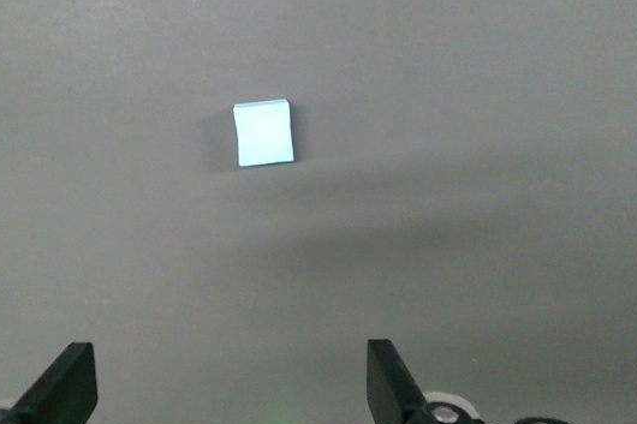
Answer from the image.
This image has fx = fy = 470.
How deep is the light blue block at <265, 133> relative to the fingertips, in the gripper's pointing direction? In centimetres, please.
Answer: 34.0
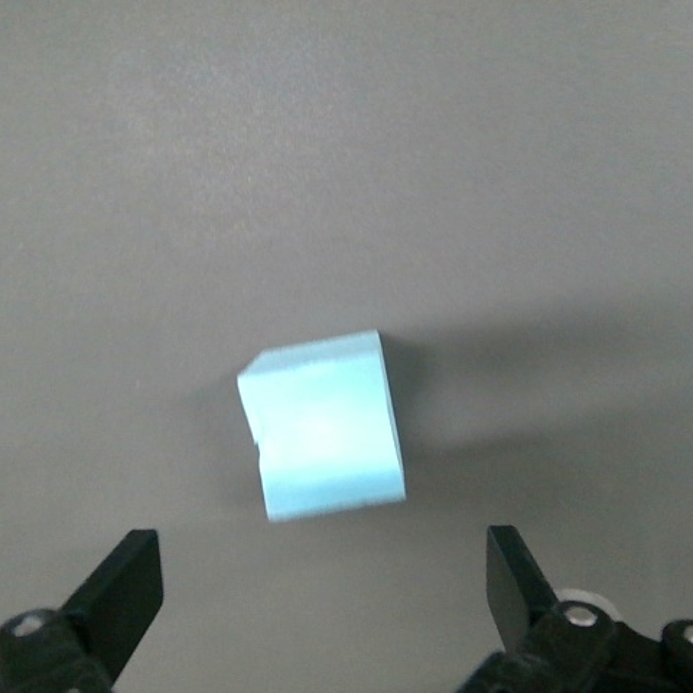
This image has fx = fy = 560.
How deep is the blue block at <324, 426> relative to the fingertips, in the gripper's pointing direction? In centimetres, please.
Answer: 5.7
